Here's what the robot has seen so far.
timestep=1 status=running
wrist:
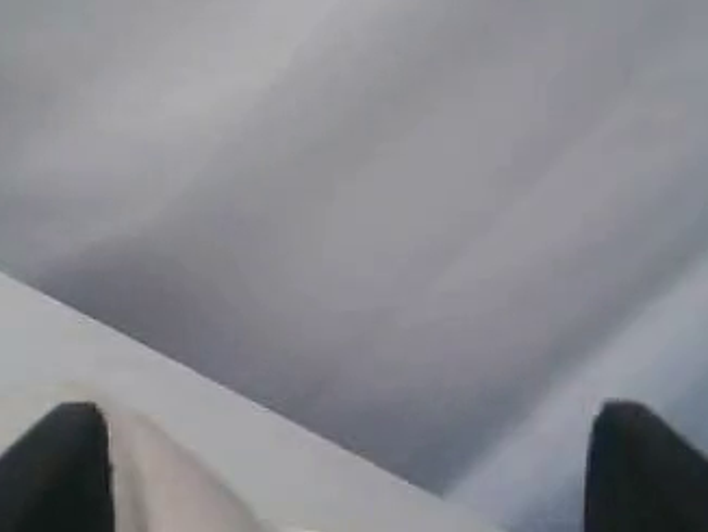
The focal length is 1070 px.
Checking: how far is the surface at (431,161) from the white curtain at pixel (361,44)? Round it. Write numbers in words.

eleven centimetres

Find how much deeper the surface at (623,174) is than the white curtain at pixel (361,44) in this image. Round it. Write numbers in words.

thirteen centimetres

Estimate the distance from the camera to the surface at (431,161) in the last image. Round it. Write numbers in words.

seventy-two centimetres

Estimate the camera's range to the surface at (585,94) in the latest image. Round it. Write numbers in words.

seventy-two centimetres

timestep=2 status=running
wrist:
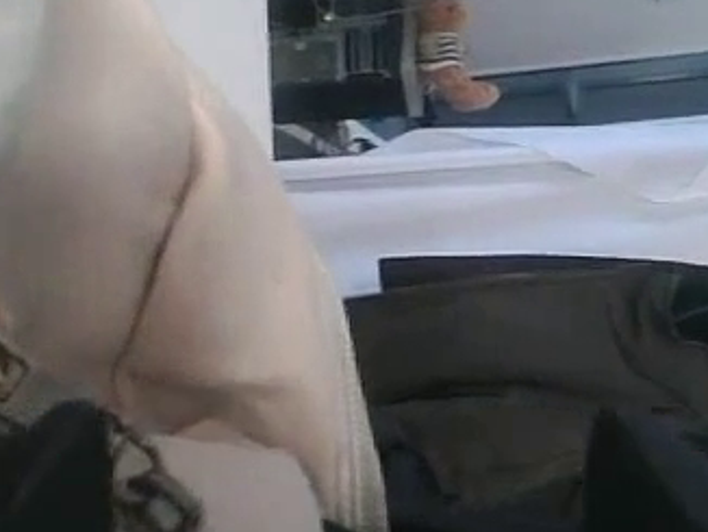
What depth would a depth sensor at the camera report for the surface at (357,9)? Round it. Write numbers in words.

two hundred forty centimetres

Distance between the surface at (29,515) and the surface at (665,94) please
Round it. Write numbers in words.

two hundred ninety-six centimetres

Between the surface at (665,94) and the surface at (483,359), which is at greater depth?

the surface at (665,94)

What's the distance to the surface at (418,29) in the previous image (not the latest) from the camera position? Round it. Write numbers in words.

sixty-six centimetres

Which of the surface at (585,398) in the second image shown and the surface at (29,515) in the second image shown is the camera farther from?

the surface at (585,398) in the second image shown

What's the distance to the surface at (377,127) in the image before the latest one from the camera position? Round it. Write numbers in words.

sixty-nine centimetres

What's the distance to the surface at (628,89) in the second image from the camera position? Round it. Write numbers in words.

two hundred eighty-nine centimetres

